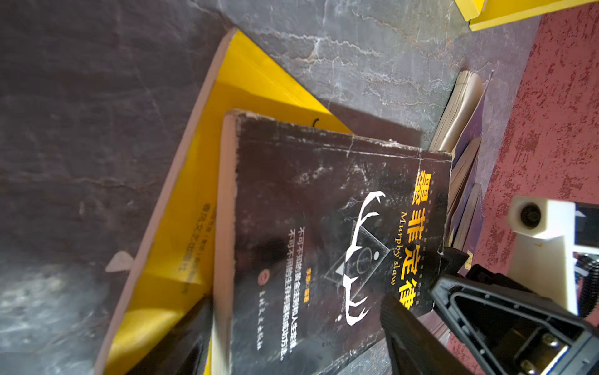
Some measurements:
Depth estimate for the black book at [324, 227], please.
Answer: Roughly 0.108 m.
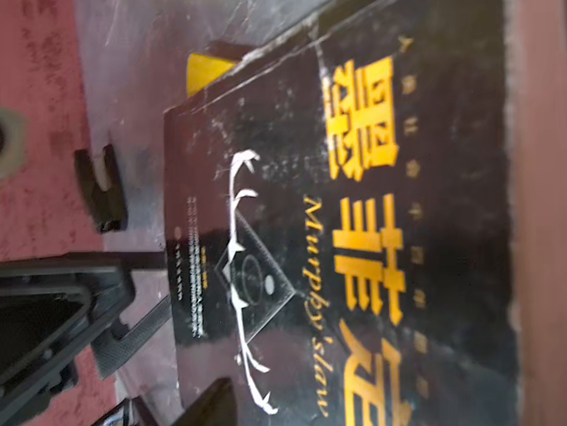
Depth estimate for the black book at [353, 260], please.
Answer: Roughly 0.098 m.
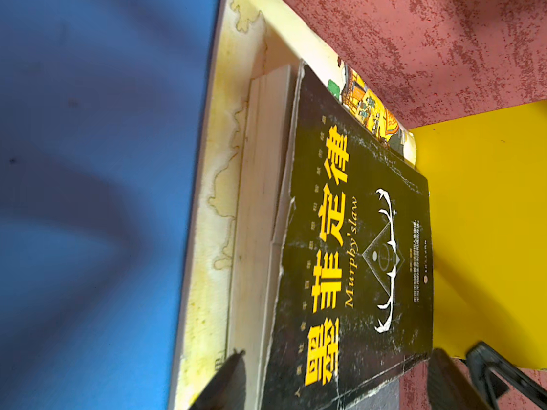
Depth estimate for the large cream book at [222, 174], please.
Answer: Roughly 0.144 m.
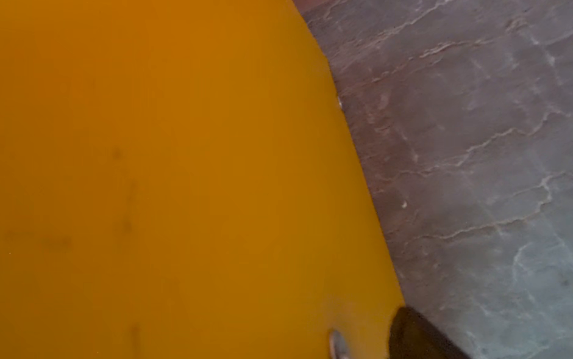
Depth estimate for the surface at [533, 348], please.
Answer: Roughly 0.216 m.
